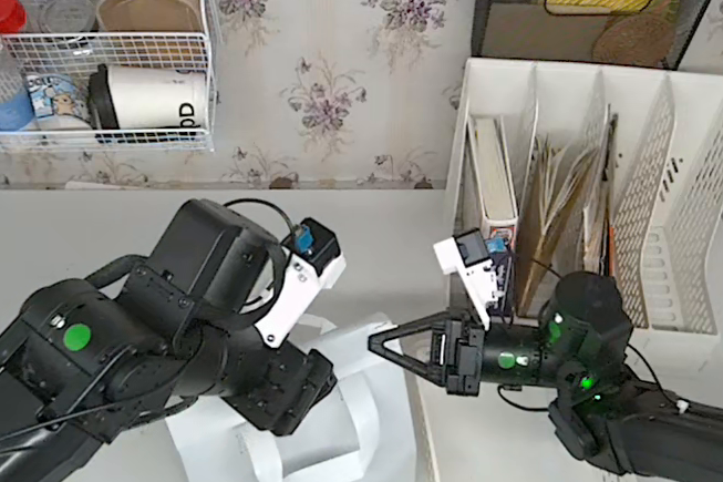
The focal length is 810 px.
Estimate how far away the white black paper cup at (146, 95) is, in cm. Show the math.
Edge pixels: (85, 95), (206, 95)
Physical span ≈ 13.7 cm
Apparent span = 206 - 85 = 121 px
Distance from the camera = focal length × physical span / apparent span = 810 × 13.7 / 121 = 91.7 cm
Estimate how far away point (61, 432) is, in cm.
41.5
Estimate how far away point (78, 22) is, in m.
0.938
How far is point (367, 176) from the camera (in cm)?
126.2
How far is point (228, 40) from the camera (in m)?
1.088
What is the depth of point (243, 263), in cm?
49.6
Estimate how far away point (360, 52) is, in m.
1.106
